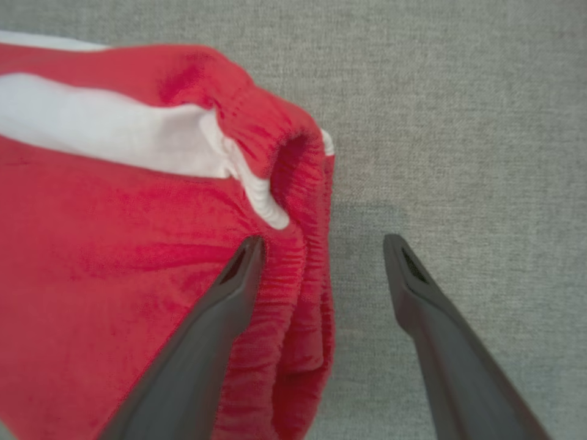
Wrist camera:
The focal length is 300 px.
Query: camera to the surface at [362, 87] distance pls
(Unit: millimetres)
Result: Roughly 115mm from the viewpoint.
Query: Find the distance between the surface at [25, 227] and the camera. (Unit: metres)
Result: 0.123m from the camera.
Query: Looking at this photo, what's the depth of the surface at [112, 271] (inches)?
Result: Looks like 4.8in.
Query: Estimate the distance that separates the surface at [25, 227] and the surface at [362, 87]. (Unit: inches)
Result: The distance is about 5.7in.
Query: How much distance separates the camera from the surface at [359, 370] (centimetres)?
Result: I'd estimate 11.9cm.
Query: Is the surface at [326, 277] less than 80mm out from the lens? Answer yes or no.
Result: no
